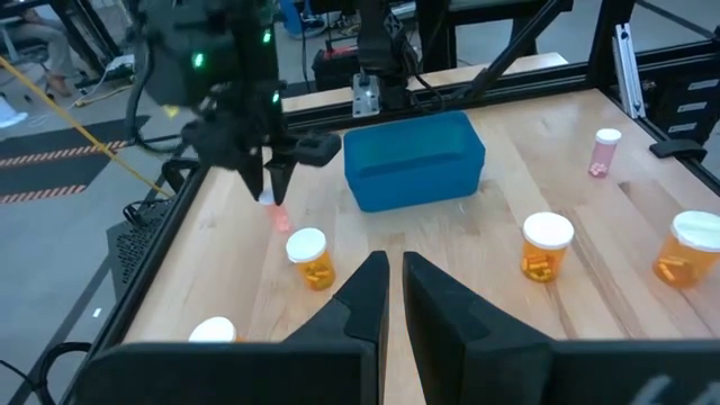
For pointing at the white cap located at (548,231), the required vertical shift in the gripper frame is down.
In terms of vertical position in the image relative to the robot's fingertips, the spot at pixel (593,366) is further down.
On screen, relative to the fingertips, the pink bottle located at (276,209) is higher.
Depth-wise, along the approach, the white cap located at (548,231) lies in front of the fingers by 9in.
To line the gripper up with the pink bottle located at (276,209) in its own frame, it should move 5in to the left and 4in down.
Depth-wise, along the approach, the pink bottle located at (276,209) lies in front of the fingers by 14in.
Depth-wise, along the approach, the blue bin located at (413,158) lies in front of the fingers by 14in.
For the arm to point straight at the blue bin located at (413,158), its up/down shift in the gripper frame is 2in down.
